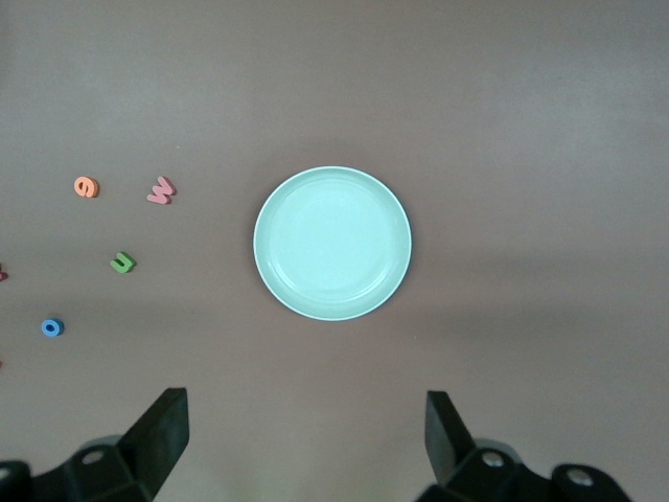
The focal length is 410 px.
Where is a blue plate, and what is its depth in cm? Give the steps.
Position in the image: (332, 232)
Endpoints: (254, 243), (411, 243)
Span in the image = 411 - 254 = 157 px
Real span ≈ 19.7 cm
Depth = focal length · real span / span in the image = 410 · 19.7 / 157 = 51.4 cm
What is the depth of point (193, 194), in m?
0.520
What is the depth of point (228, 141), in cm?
50.6
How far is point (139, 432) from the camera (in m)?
0.118
